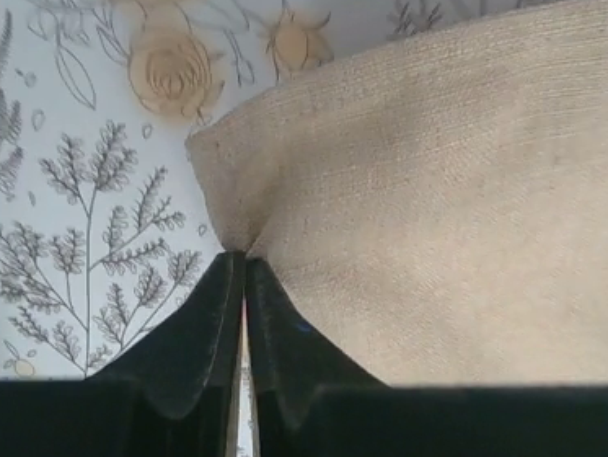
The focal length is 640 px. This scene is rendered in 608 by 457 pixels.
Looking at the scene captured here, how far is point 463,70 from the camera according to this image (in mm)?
154

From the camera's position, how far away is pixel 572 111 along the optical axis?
0.539 ft

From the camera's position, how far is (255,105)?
5.93 inches

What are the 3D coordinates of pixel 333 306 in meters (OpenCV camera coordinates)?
(0.008, 0.021, 0.181)

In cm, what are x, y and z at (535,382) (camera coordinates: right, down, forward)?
(7.3, 4.8, 21.1)

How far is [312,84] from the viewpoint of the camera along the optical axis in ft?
0.493

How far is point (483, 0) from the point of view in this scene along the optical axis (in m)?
0.173

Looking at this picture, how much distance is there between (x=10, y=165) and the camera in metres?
0.208

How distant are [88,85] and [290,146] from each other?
79 millimetres

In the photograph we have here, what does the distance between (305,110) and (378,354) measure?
0.261 feet

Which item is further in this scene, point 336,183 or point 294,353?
point 336,183

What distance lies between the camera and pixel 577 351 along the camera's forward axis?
0.207 meters

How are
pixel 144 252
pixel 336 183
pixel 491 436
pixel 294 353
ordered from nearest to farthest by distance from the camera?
pixel 491 436, pixel 294 353, pixel 336 183, pixel 144 252

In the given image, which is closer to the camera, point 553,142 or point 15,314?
point 553,142

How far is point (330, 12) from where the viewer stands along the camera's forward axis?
177 millimetres

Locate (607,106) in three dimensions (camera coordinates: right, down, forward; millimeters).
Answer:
(76, -31, 165)

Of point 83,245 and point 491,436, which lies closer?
point 491,436

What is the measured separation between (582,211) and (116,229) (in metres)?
0.145

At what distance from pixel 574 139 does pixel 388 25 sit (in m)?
0.058

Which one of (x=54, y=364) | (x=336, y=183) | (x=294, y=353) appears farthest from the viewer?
(x=54, y=364)

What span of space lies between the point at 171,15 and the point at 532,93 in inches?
3.98

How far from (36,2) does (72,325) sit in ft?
0.387

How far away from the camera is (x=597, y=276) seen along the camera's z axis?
0.638 ft
